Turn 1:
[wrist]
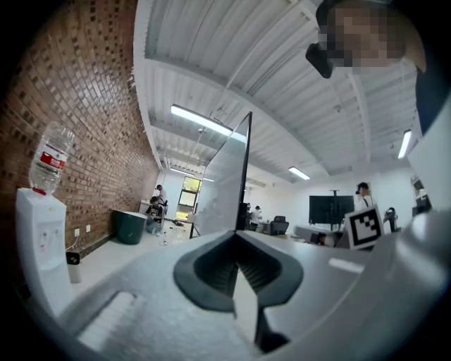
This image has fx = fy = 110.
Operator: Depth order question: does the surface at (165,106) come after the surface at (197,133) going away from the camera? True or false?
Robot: False
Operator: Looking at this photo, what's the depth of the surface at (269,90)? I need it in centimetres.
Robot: 117 cm
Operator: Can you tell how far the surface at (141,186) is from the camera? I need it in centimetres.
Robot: 235 cm
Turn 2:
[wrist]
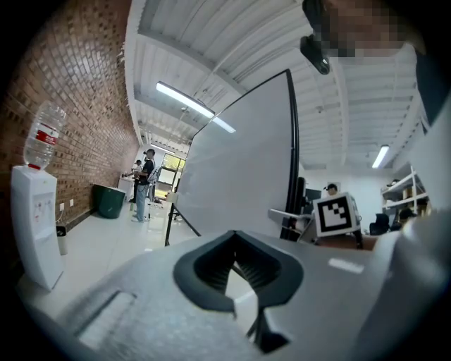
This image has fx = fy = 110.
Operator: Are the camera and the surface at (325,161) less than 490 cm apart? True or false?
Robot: True
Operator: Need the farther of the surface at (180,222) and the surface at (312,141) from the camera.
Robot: The surface at (180,222)
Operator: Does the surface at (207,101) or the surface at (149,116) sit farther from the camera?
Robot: The surface at (149,116)
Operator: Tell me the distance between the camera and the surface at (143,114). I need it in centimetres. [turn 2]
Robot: 223 cm
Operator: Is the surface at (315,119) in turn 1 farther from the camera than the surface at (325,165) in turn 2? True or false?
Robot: False
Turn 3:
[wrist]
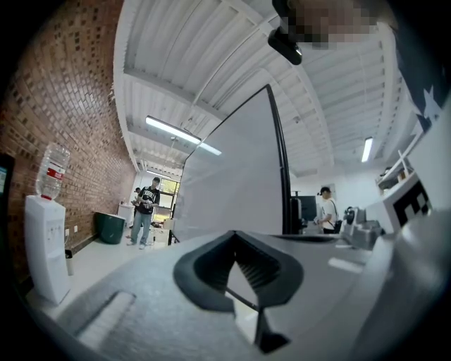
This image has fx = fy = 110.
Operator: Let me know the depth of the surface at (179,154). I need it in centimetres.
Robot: 307 cm
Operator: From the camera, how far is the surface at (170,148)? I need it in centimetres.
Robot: 277 cm
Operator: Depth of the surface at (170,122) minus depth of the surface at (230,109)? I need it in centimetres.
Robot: 32 cm
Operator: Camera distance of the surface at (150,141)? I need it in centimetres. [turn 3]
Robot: 247 cm
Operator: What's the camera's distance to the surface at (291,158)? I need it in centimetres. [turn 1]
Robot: 269 cm
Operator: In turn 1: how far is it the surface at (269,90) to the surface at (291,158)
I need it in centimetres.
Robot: 205 cm
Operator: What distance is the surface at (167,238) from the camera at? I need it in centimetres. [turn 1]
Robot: 236 cm
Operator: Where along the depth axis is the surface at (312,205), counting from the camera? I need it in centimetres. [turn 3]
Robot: 212 cm
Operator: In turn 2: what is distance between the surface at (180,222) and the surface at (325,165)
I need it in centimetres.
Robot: 484 cm
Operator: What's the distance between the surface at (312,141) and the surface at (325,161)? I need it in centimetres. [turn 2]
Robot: 120 cm
